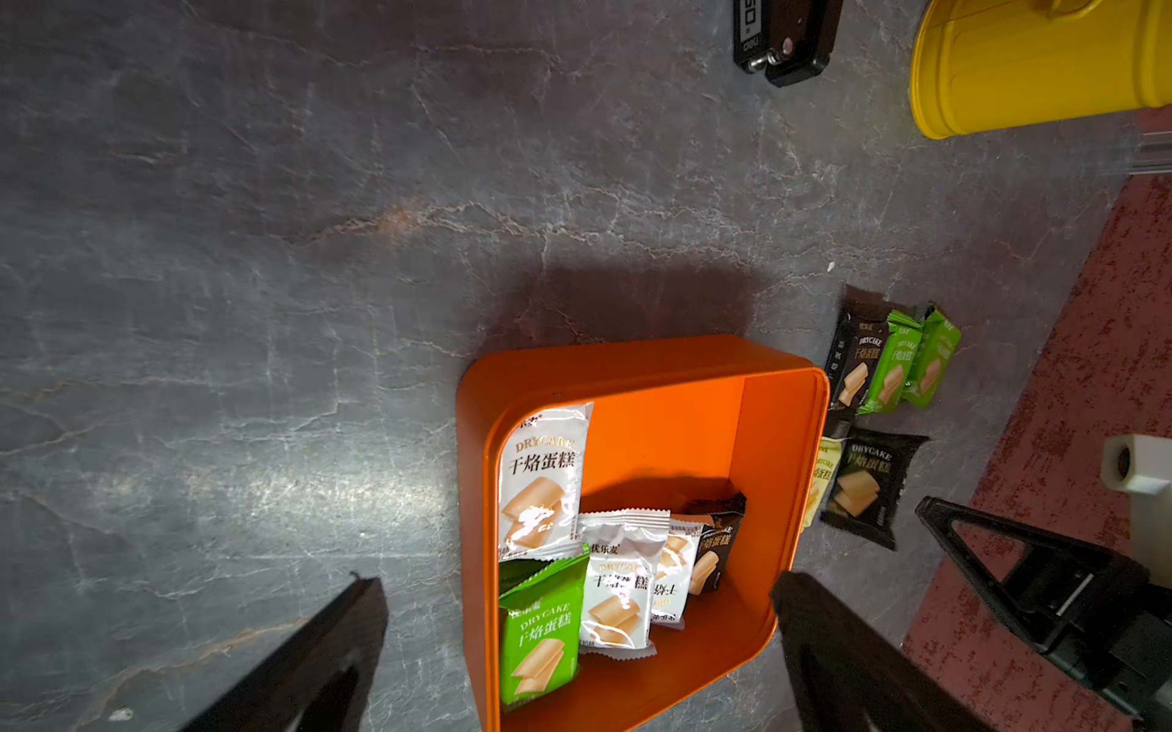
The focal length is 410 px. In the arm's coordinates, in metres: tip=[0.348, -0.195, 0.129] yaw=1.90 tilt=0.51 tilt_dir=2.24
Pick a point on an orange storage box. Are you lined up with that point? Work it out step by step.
Orange storage box: at (710, 410)
Spot straight below the gripper: (506, 473)
Gap right in the picture ≈ 0.149 m
Gap up in the picture ≈ -0.030 m, after correcting for the viewing angle (in raw pixels, the point is above the landing spot)
Picture right, in the arm's axes = (cos(yaw), sin(yaw)) = (cos(1.90), sin(1.90)) = (-0.323, 0.946)
Picture up, in the arm's axes = (-sin(yaw), cos(yaw)) = (-0.946, -0.323)
Move = gap right × picture right + gap up × picture up = 0.149 × (-0.323, 0.946) + (-0.030) × (-0.946, -0.323) = (-0.020, 0.151) m
New position = tip + move = (0.348, -0.195) + (-0.020, 0.151) = (0.328, -0.044) m
Length of the move = √((-0.020)² + 0.151²) = 0.152 m
Lined up (within 0.02 m)? 0.152 ≥ 0.02, so no
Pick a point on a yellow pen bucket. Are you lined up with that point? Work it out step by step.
Yellow pen bucket: at (1019, 62)
Spot straight below the gripper: (506, 473)
Gap right in the picture ≈ 0.292 m
Gap up in the picture ≈ 0.154 m
Picture right, in the arm's axes = (cos(yaw), sin(yaw)) = (cos(1.90), sin(1.90)) = (-0.323, 0.946)
Picture up, in the arm's axes = (-sin(yaw), cos(yaw)) = (-0.946, -0.323)
Move = gap right × picture right + gap up × picture up = 0.292 × (-0.323, 0.946) + 0.154 × (-0.946, -0.323) = (-0.240, 0.226) m
New position = tip + move = (0.348, -0.195) + (-0.240, 0.226) = (0.108, 0.031) m
Length of the move = √((-0.240)² + 0.226²) = 0.330 m
Lined up (within 0.02 m)? 0.330 ≥ 0.02, so no
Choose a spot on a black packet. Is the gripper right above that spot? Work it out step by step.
Black packet: at (876, 453)
Spot straight below the gripper: (506, 473)
Gap right in the picture ≈ 0.300 m
Gap up in the picture ≈ -0.084 m, after correcting for the viewing angle (in raw pixels, the point is above the landing spot)
Picture right, in the arm's axes = (cos(yaw), sin(yaw)) = (cos(1.90), sin(1.90)) = (-0.323, 0.946)
Picture up, in the arm's axes = (-sin(yaw), cos(yaw)) = (-0.946, -0.323)
Move = gap right × picture right + gap up × picture up = 0.300 × (-0.323, 0.946) + (-0.084) × (-0.946, -0.323) = (-0.017, 0.311) m
New position = tip + move = (0.348, -0.195) + (-0.017, 0.311) = (0.331, 0.116) m
Length of the move = √((-0.017)² + 0.311²) = 0.311 m
Lined up (within 0.02 m)? 0.311 ≥ 0.02, so no
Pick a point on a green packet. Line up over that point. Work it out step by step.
Green packet: at (942, 333)
Spot straight below the gripper: (506, 473)
Gap right in the picture ≈ 0.390 m
Gap up in the picture ≈ -0.007 m, after correcting for the viewing angle (in raw pixels, the point is above the landing spot)
Picture right, in the arm's axes = (cos(yaw), sin(yaw)) = (cos(1.90), sin(1.90)) = (-0.323, 0.946)
Picture up, in the arm's axes = (-sin(yaw), cos(yaw)) = (-0.946, -0.323)
Move = gap right × picture right + gap up × picture up = 0.390 × (-0.323, 0.946) + (-0.007) × (-0.946, -0.323) = (-0.119, 0.371) m
New position = tip + move = (0.348, -0.195) + (-0.119, 0.371) = (0.229, 0.176) m
Length of the move = √((-0.119)² + 0.371²) = 0.390 m
Lined up to begin with (within 0.02 m)? 0.390 ≥ 0.02, so no
